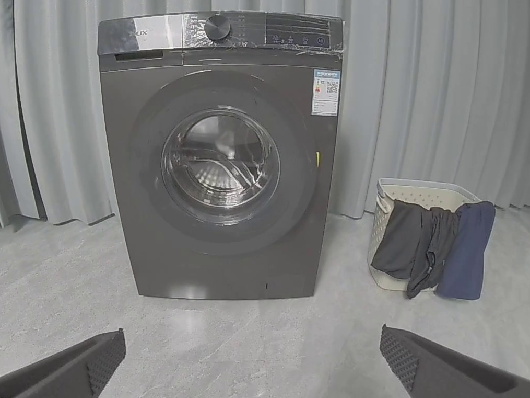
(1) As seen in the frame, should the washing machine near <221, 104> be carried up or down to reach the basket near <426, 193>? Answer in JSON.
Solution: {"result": "down"}
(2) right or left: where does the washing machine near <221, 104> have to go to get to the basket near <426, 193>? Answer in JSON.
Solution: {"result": "right"}
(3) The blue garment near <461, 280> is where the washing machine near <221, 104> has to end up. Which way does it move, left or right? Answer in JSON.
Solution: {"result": "right"}
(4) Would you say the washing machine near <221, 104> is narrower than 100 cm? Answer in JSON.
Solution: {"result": true}
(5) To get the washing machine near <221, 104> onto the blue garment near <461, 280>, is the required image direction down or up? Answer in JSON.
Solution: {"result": "down"}
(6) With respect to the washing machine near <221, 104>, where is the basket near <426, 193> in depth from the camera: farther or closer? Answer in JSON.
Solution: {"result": "farther"}
